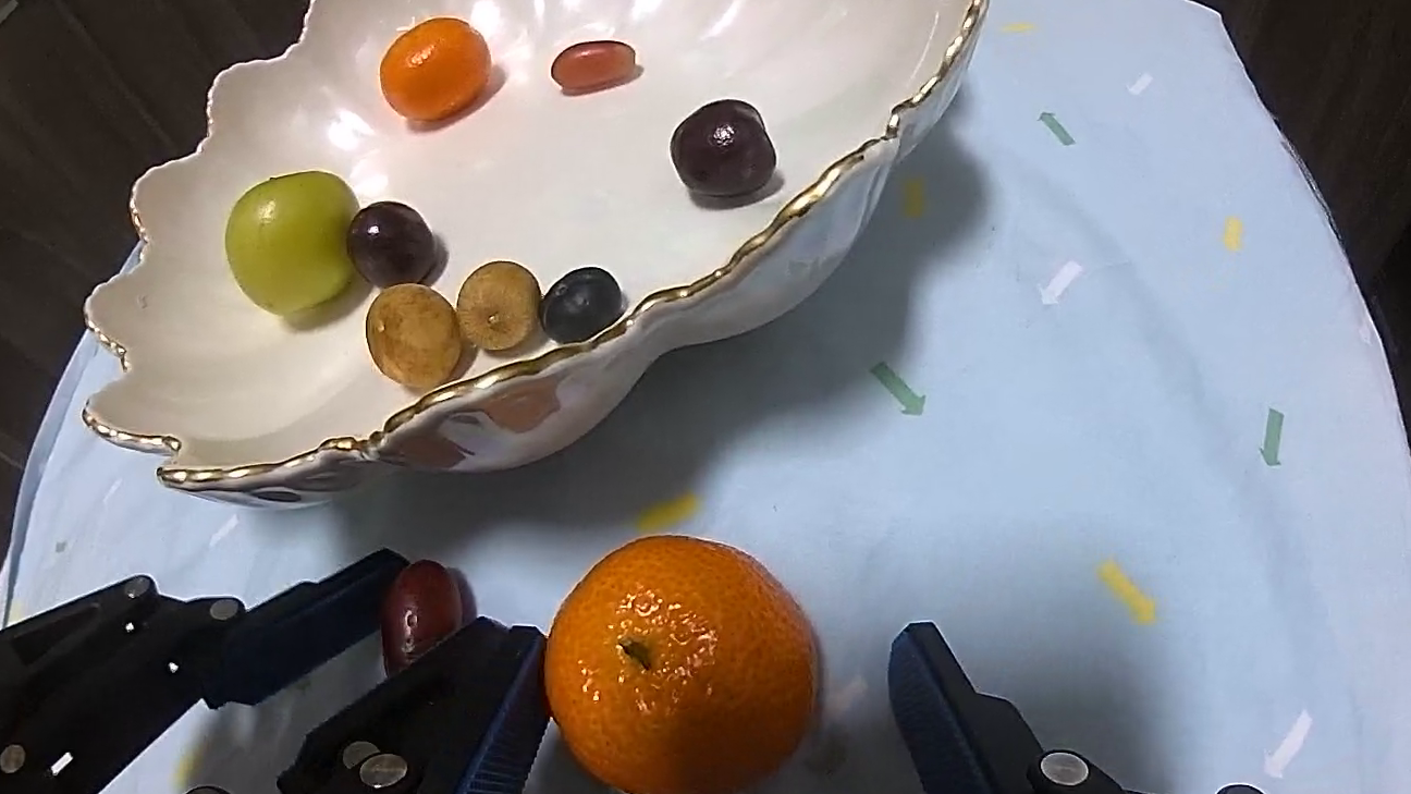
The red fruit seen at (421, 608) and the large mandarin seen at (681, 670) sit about 2.7 inches from each other.
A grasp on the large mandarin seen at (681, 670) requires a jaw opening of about 1.8 inches.
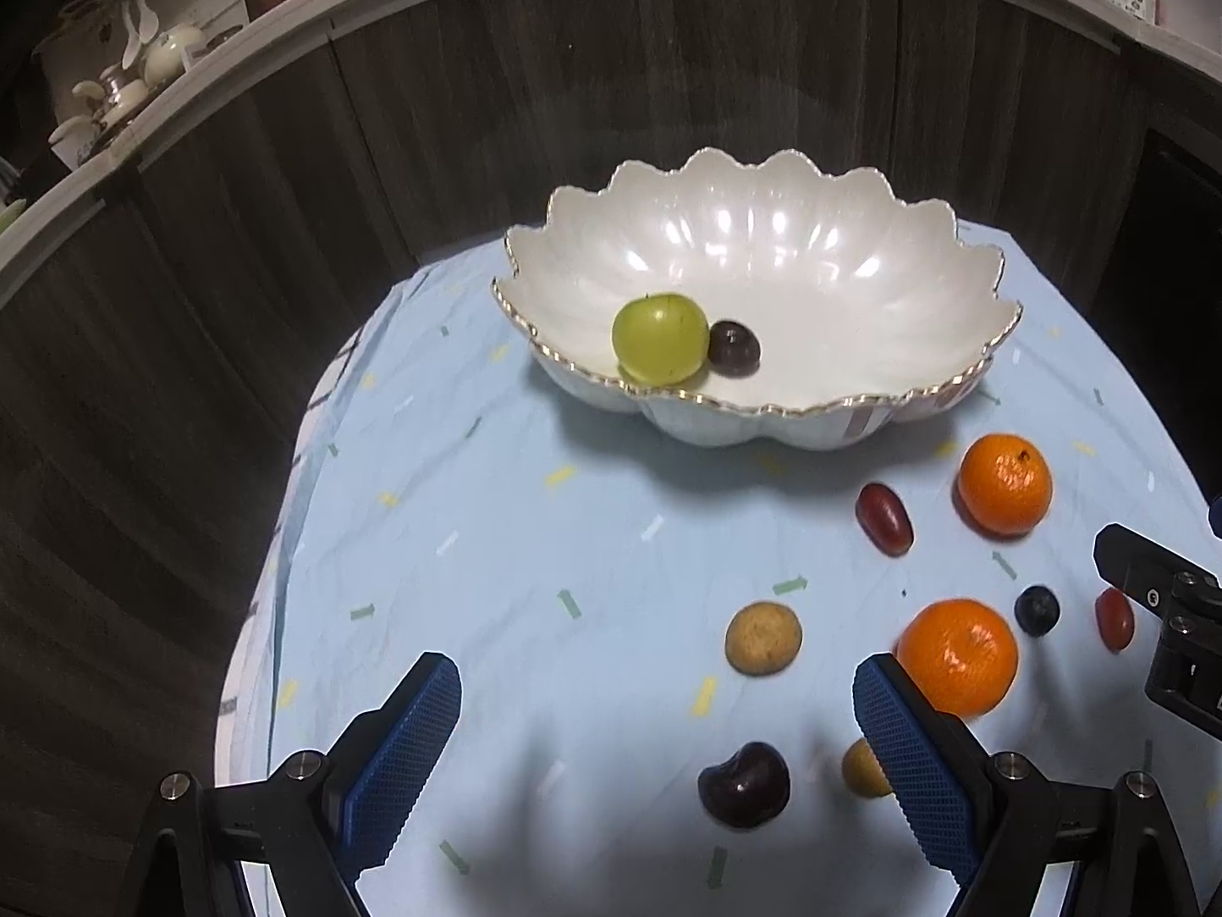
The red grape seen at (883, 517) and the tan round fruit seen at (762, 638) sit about 3.0 inches from each other.
